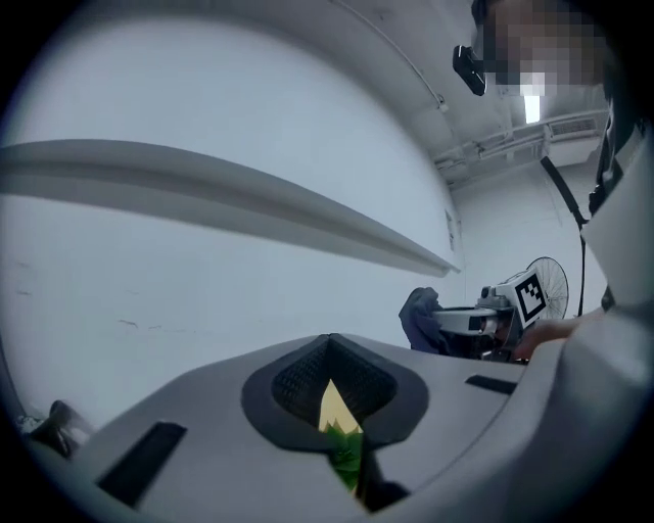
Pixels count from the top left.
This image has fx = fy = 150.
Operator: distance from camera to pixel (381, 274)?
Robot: 91.2 centimetres
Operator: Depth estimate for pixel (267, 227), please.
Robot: 54.0 centimetres
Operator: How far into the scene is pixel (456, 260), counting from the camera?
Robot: 170.7 centimetres
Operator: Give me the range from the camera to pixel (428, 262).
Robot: 140.2 centimetres
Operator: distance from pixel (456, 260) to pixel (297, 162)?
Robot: 224.0 centimetres
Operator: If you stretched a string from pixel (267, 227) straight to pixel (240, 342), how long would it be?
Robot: 41.6 centimetres
